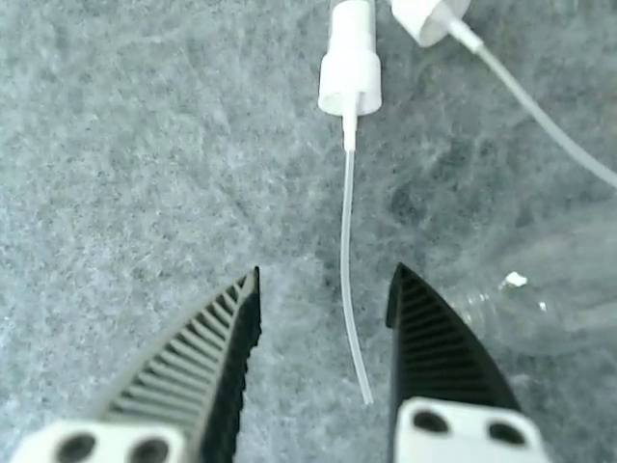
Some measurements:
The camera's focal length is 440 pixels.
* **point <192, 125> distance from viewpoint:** 0.157 meters
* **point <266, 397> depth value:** 0.158 meters
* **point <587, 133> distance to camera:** 0.152 meters
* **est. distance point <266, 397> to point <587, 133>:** 0.146 meters
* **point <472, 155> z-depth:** 0.152 meters
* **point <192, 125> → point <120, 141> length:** 0.027 meters
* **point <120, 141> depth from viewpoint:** 0.159 meters
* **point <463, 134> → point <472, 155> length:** 0.008 meters
